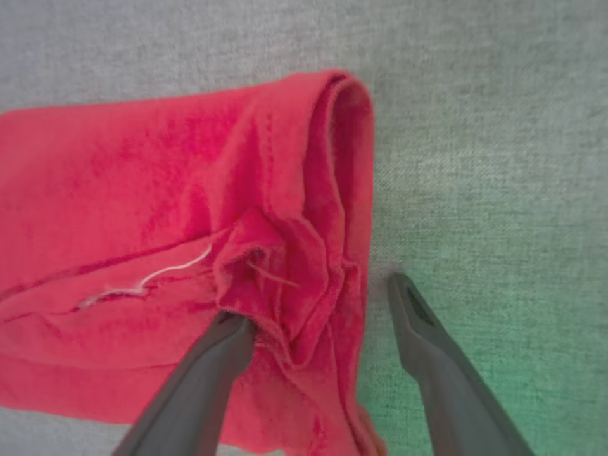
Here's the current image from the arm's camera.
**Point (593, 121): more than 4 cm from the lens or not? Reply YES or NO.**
YES

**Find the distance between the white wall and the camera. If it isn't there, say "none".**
none

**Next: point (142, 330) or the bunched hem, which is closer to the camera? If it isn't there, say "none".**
the bunched hem

